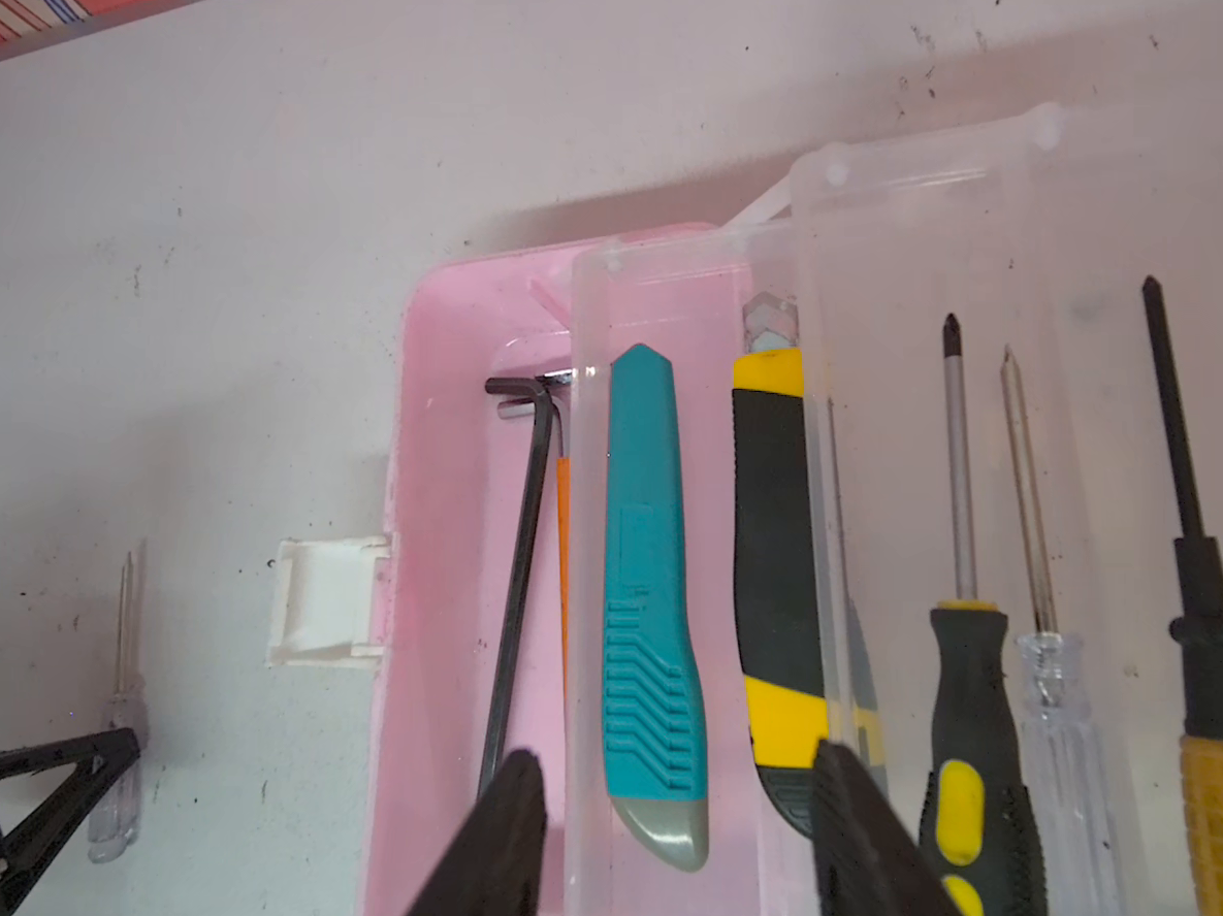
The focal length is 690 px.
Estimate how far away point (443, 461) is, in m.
0.32
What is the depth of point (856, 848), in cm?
7.3
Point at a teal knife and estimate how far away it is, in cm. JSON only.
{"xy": [653, 699], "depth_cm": 22.1}
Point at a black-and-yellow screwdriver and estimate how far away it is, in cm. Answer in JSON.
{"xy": [976, 828], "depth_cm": 15.3}
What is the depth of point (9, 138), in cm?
53.8
